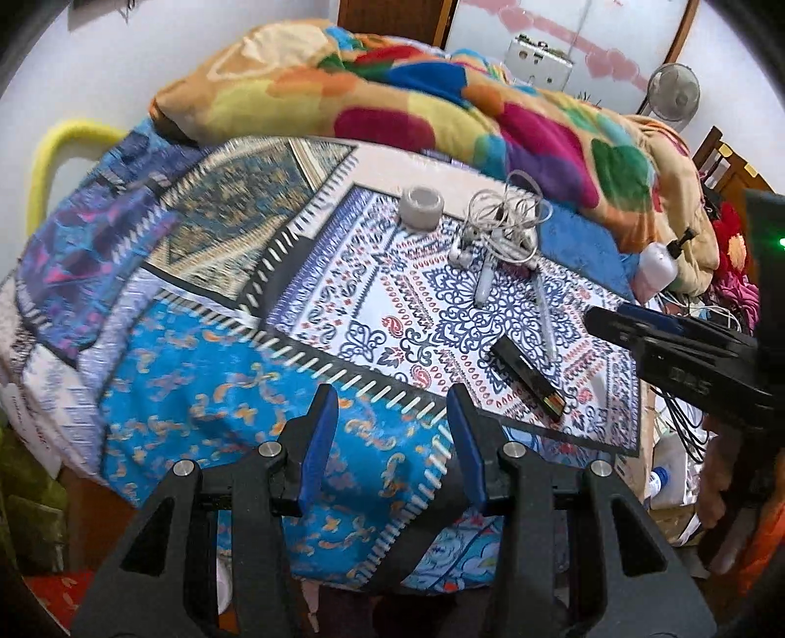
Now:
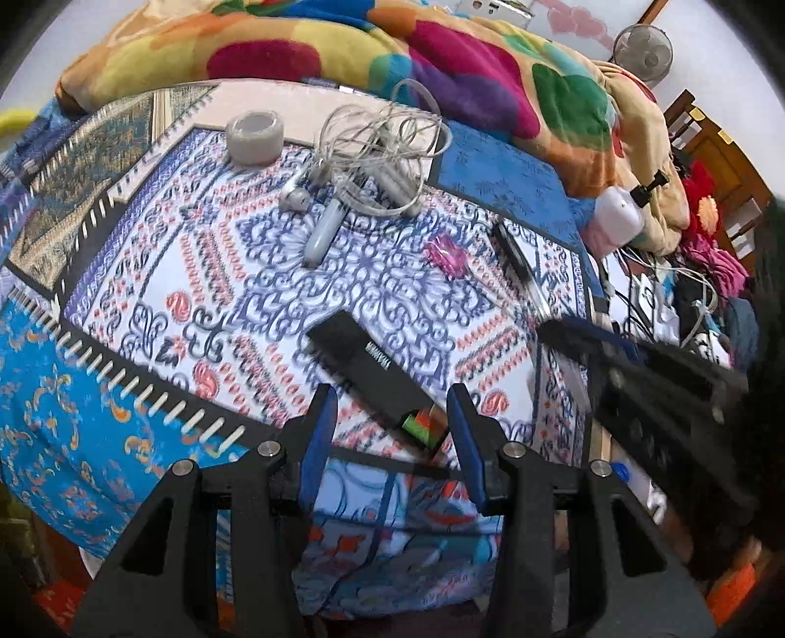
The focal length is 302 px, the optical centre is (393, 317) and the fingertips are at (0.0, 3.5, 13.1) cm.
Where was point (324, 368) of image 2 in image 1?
[495, 370]
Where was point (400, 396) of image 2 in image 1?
[541, 386]
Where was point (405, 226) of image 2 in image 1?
[528, 283]
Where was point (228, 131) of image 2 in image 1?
[405, 199]
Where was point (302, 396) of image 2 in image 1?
[485, 386]
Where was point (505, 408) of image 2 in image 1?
[590, 398]
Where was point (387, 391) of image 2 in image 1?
[535, 383]
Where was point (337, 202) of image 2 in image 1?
[490, 265]
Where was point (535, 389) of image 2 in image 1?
[606, 389]
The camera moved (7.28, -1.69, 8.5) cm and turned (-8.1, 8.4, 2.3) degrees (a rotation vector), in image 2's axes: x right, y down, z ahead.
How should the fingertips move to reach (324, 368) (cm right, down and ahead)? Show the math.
In image 1: (495, 370)
Lens distortion: too large to triangulate
Depth by eye ~ 12.9 cm
Right of the camera ~ -3.1 cm
Down from the camera ~ 2.3 cm
Offset = (right, down, depth) - fingertips = (-3.1, 2.3, 12.9) - (0.0, 3.5, 13.1) = (-3.1, -1.2, -0.2) cm
Between the fingers? maybe
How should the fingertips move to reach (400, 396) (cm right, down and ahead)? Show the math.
In image 1: (541, 386)
Lens distortion: too large to triangulate
Depth by eye ~ 12.6 cm
Right of the camera = (x - centre x) * depth / focal length = (400 - 393) * 12.6 / 302 = 0.3 cm
Down from the camera = (y - centre y) * depth / focal length = (396 - 317) * 12.6 / 302 = 3.3 cm
Offset = (right, down, depth) - fingertips = (0.3, 3.3, 12.6) - (0.0, 3.5, 13.1) = (0.3, -0.2, -0.5) cm
Between the fingers? yes
